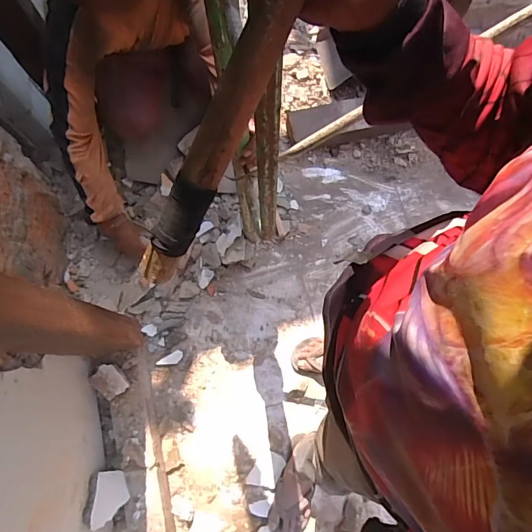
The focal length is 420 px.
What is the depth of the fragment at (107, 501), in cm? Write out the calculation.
Edges: (110, 470), (99, 530)
Real span ≈ 14.9 cm
Span in pixels = √((110 − 99)² + (530 − 470)²) = 61 px
Distance = focal length × real span ÷ span in pixels = 420 × 14.9 ÷ 61 = 102.6 cm
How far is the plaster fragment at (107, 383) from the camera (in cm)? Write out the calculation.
Edges: (97, 367), (122, 394)
Real span ≈ 9.9 cm
Span in pixels = √((122 − 97)² + (394 − 367)²) = 37 px
Distance = focal length × real span ÷ span in pixels = 420 × 9.9 ÷ 37 = 112.4 cm
